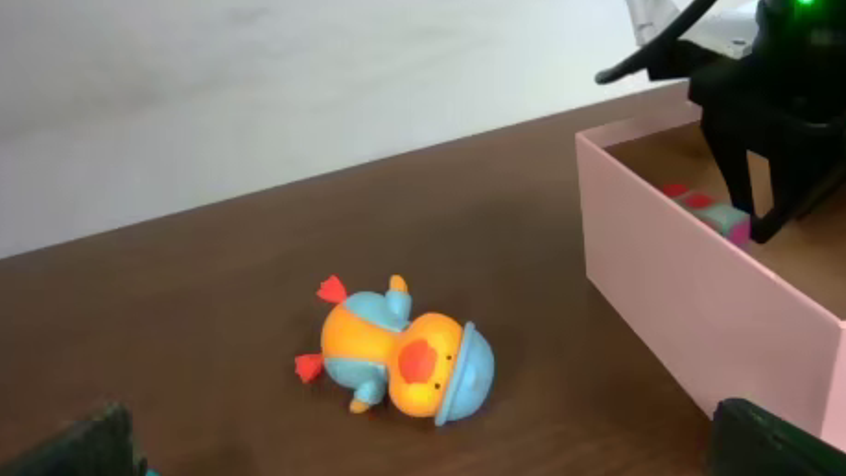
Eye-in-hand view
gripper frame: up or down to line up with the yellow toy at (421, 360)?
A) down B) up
A)
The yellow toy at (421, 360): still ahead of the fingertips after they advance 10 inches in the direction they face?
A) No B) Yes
A)
